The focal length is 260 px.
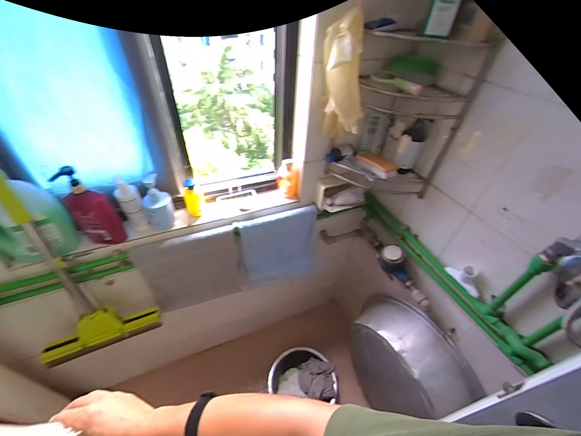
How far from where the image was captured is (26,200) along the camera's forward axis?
1.976 feet

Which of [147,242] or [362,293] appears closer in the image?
[147,242]

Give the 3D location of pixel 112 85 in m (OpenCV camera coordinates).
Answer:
(-0.442, -0.330, 0.638)

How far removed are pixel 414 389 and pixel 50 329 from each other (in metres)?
1.265

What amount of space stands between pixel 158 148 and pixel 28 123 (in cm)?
28.2

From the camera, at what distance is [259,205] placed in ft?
3.108

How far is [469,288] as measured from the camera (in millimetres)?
740

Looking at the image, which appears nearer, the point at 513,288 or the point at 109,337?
the point at 513,288

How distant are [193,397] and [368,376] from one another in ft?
3.183

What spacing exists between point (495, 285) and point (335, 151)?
61.3cm

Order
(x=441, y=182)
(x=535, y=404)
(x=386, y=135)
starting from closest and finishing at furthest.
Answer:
(x=535, y=404) < (x=386, y=135) < (x=441, y=182)

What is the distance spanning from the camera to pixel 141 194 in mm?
750

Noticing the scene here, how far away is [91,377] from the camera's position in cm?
121.1

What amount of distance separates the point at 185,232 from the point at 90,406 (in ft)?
1.660

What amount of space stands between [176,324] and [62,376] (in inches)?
19.03

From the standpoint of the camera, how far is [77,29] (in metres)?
0.557

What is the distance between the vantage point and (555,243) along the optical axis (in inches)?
20.46

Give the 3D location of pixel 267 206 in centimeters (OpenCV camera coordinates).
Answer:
(-8.6, -4.3, 94.6)

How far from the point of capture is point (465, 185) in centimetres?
83.6

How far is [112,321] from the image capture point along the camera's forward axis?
843mm

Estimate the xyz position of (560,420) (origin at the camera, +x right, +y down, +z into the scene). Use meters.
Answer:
(0.384, 0.288, 0.364)

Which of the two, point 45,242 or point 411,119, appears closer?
point 45,242

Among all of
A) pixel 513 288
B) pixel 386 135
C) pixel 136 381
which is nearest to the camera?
pixel 513 288
